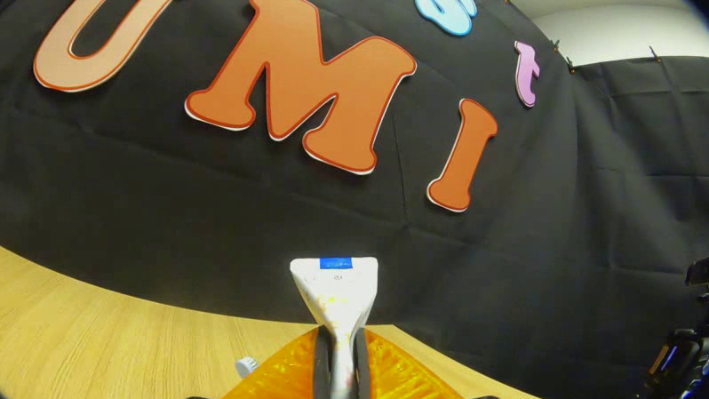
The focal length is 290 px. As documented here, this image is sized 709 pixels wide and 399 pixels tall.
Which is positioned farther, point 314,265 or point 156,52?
point 156,52

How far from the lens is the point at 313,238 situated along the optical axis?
550mm

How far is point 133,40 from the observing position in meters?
0.298

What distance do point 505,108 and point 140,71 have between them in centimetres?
91.3

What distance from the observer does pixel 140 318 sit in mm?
341

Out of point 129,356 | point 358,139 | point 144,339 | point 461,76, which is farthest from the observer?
point 461,76

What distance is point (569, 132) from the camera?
0.808 meters

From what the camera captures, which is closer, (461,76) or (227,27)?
(227,27)

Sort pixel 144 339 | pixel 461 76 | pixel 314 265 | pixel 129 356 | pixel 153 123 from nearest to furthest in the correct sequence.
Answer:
pixel 314 265 → pixel 129 356 → pixel 144 339 → pixel 153 123 → pixel 461 76

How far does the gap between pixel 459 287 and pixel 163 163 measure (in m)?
0.786

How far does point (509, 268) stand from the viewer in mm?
726

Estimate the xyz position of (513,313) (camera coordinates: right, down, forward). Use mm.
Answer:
(469, 366, 672)

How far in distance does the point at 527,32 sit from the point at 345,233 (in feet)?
3.523

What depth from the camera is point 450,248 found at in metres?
0.738

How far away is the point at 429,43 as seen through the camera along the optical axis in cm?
57.2

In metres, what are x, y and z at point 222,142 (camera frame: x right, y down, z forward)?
(-0.219, -0.110, 0.431)

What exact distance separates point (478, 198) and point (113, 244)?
0.872 m

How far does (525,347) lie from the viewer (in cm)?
62.0

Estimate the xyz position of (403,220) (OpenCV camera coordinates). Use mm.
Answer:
(114, 55, 645)

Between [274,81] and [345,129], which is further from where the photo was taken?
[345,129]

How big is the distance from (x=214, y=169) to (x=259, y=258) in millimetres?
207

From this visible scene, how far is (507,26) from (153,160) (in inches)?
43.08

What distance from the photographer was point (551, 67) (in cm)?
82.9
